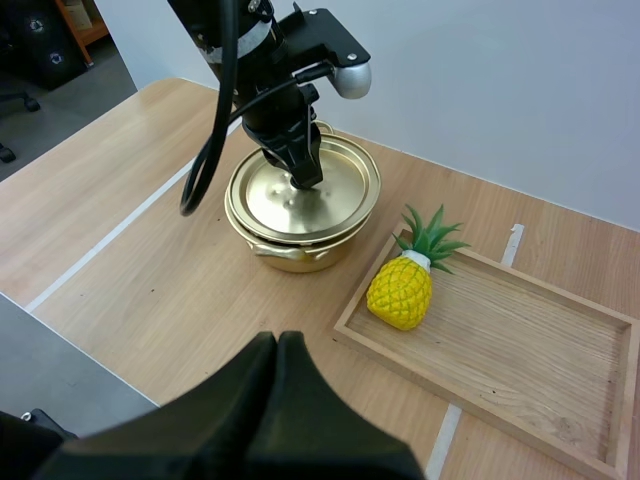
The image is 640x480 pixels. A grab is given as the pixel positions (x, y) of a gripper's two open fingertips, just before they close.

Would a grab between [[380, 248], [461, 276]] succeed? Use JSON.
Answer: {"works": true}

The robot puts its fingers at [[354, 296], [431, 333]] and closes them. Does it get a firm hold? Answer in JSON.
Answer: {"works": false, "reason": "off_balance"}

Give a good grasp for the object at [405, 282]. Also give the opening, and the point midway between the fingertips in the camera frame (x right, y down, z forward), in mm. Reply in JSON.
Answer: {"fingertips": [[376, 251], [450, 286]], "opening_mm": 84, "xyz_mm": [93, 26, 407]}

